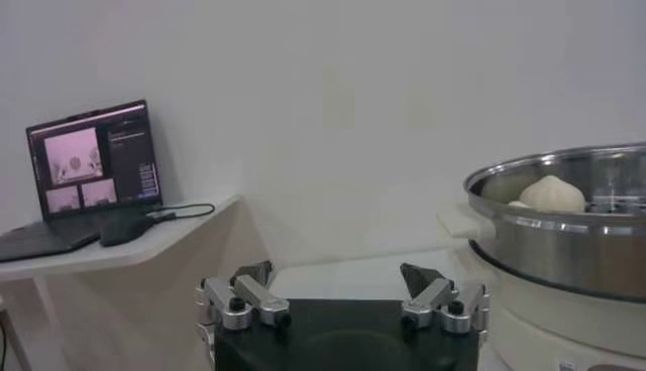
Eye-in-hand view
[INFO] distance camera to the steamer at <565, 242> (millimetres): 284
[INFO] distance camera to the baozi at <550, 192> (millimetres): 441
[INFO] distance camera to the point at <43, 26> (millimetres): 811
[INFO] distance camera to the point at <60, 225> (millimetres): 754
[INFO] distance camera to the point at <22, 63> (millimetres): 839
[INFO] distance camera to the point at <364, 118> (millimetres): 729
